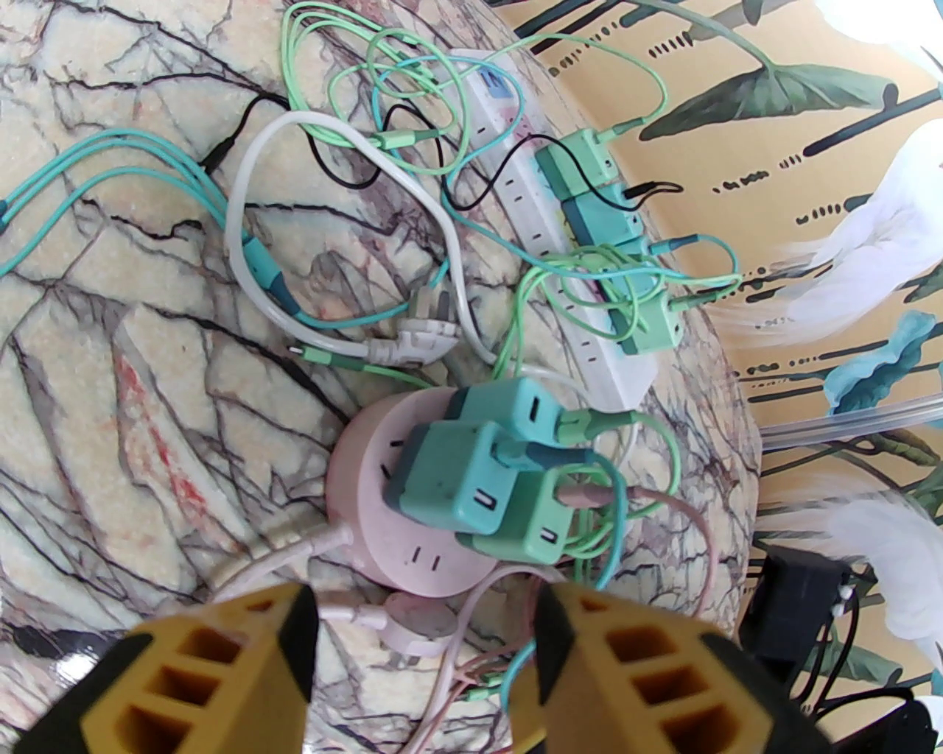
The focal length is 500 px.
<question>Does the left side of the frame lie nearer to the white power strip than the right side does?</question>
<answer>no</answer>
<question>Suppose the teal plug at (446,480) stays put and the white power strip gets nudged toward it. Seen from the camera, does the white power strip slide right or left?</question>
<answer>left</answer>
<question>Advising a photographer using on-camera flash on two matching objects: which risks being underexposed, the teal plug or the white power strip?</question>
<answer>the white power strip</answer>
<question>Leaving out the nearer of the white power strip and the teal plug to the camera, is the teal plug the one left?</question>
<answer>no</answer>
